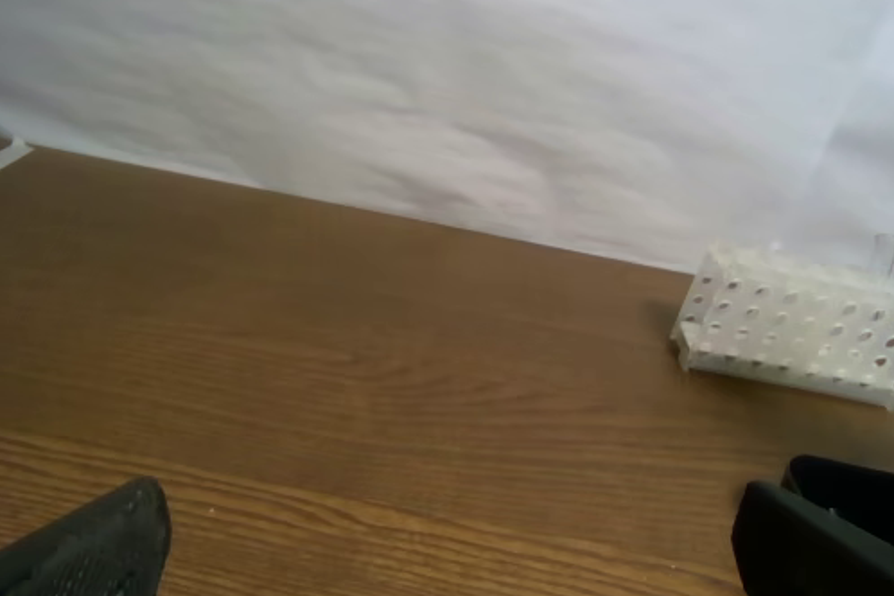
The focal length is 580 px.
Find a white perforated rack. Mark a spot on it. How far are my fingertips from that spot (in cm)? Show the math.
Where the fingertips would meet: pixel (448, 516), depth ≈ 9.6 cm
White perforated rack: pixel (792, 324), depth ≈ 45.3 cm
Forward = object depth − fingertip depth = 45.3 − 9.6 = 35.7 cm
Right of the fingertips ≈ 27.0 cm
Down from the fingertips ≈ -1.8 cm
Distance = √(forward² + right² + down²) = √(35.7² + 27.0² + (-1.8)²) = 44.8 cm
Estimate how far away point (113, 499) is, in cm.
8.6
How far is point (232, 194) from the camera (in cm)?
62.6
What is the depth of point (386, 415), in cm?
37.4
